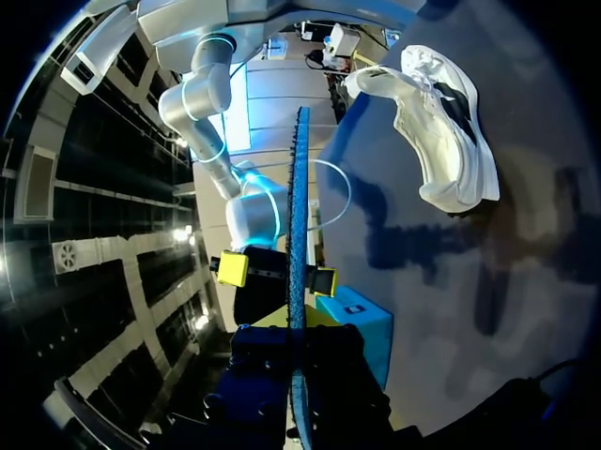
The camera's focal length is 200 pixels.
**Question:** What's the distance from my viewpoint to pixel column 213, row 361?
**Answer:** About 5.70 m.

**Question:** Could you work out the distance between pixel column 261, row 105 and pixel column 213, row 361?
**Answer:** Roughly 7.89 m in a straight line.

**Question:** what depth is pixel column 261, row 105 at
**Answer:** That's 2.12 m.

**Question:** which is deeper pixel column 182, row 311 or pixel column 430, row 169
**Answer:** Pixel column 182, row 311.

